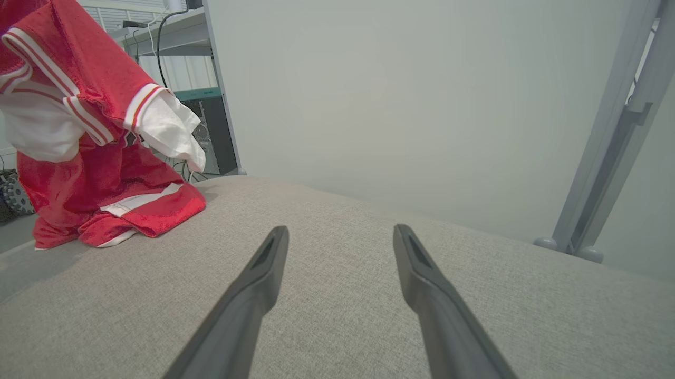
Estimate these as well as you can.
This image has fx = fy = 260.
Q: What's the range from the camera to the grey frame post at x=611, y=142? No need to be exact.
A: roughly 39 centimetres
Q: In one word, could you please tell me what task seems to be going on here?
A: Folding
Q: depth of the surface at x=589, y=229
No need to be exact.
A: roughly 45 centimetres
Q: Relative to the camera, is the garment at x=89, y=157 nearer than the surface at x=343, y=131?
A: yes
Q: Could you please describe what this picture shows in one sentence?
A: Two dark gripper fingers reach over a light grey-beige surface, with a red and white garment hanging and bunched at the left and pale panels behind.
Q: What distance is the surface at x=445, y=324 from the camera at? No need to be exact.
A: roughly 7 centimetres
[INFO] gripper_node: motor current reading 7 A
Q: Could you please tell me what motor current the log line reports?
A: The log line reports a motor current of 7 A.
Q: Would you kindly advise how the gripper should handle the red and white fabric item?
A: Pinch an edge gently and lift slowly.
